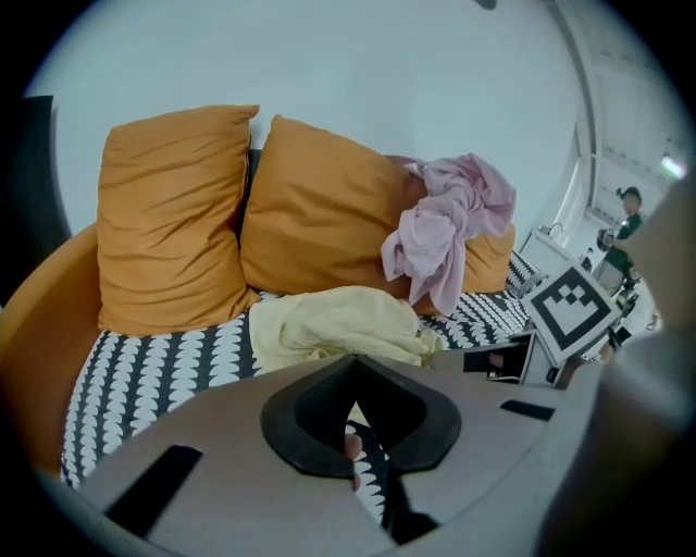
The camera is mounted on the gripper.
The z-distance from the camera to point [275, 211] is 0.26 m.
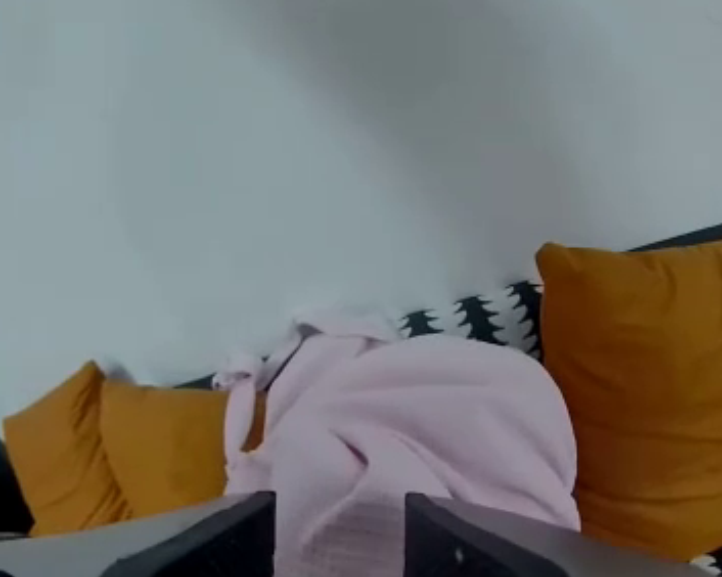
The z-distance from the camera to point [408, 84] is 0.29 m.
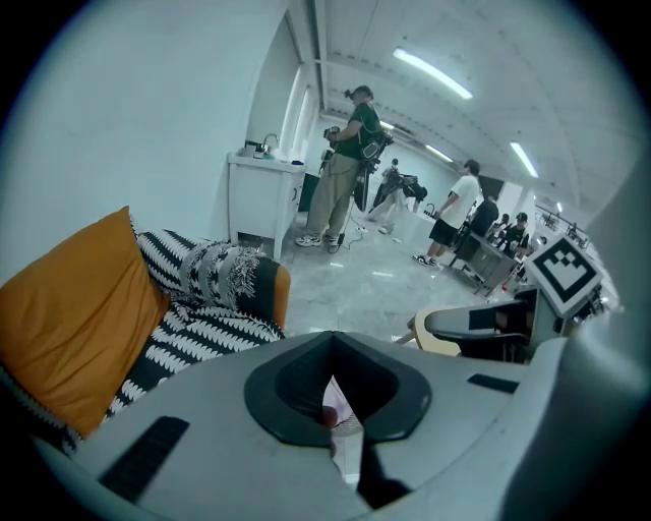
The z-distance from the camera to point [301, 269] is 1.31 m.
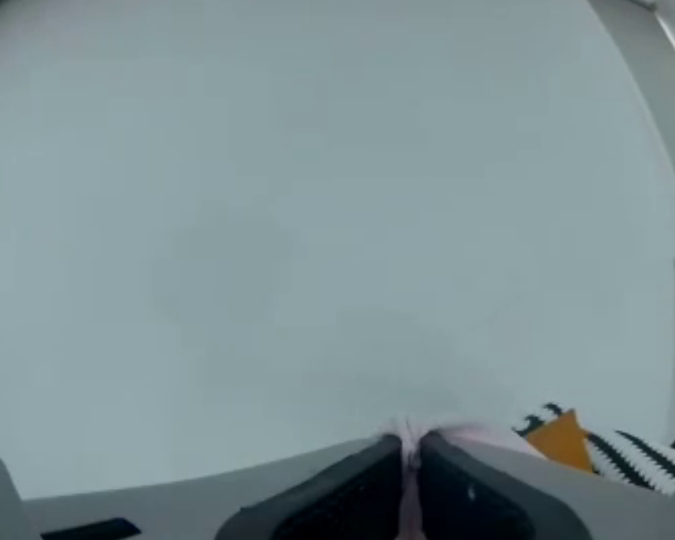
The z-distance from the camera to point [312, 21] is 0.72 m.
